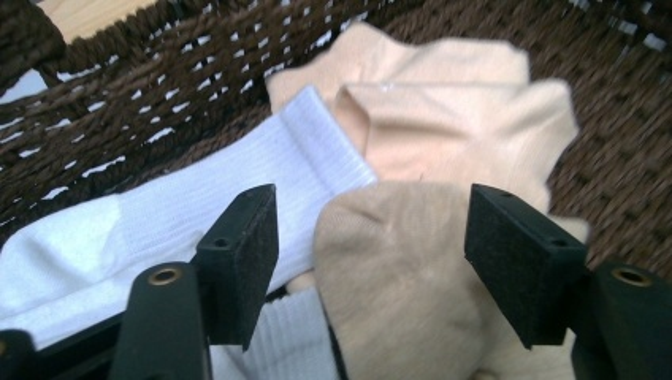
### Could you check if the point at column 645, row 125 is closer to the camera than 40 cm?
Yes.

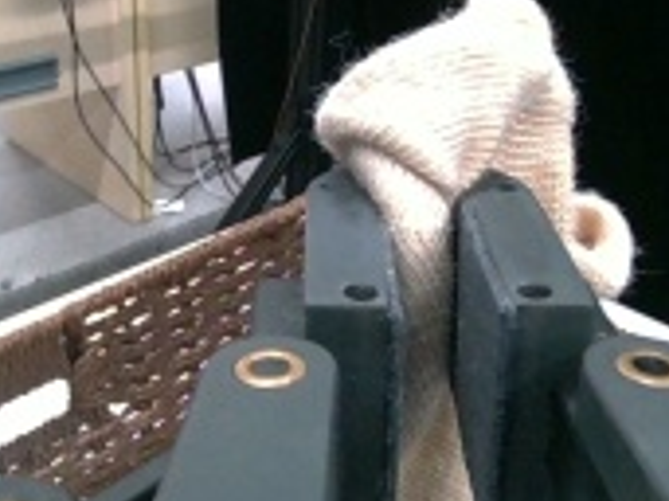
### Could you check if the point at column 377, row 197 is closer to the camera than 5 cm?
No.

